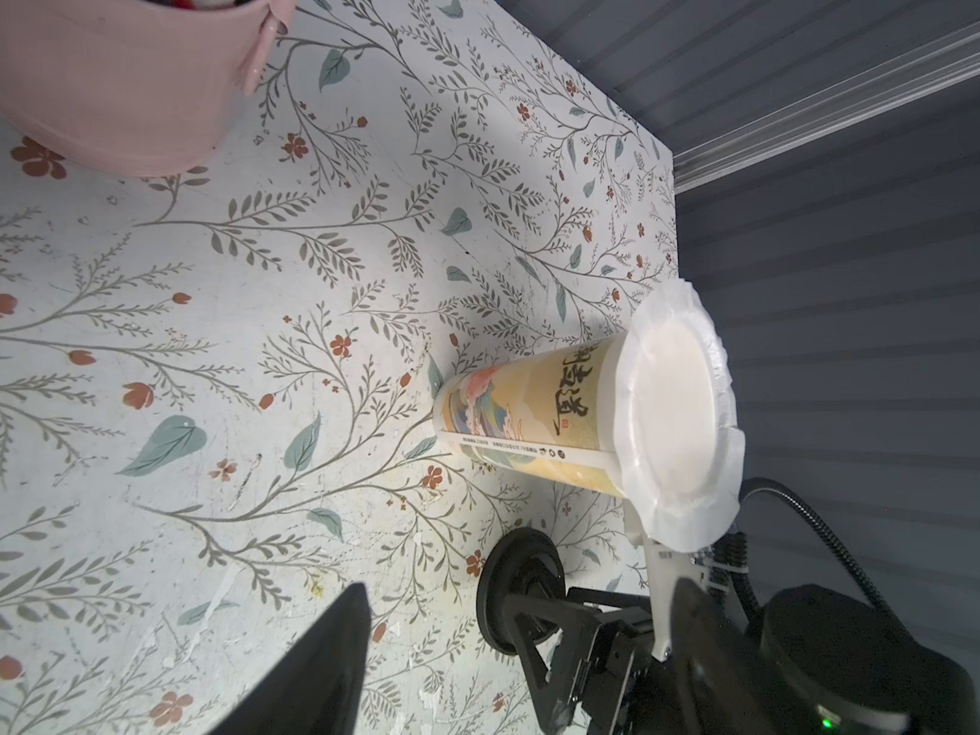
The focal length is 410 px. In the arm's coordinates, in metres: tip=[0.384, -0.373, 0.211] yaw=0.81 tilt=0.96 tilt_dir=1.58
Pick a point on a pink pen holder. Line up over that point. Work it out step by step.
Pink pen holder: pixel (102, 84)
Where the gripper would land: (273, 504)
Offset right in the picture ≈ -0.081 m
Offset up in the picture ≈ 0.147 m
Picture right, in the arm's axes = (cos(yaw), sin(yaw)) = (cos(0.81), sin(0.81)) = (0.689, 0.724)
Picture up, in the arm's axes = (-sin(yaw), cos(yaw)) = (-0.724, 0.689)
Move = offset right × picture right + offset up × picture up = -0.081 × (0.689, 0.724) + 0.147 × (-0.724, 0.689) = (-0.162, 0.043) m
Goal = tip + move = (0.384, -0.373) + (-0.162, 0.043) = (0.222, -0.330) m
Length of the move = √((-0.162)² + 0.043²) = 0.168 m
Lined up before the move (within 0.02 m)? 0.168 ≥ 0.02, so no
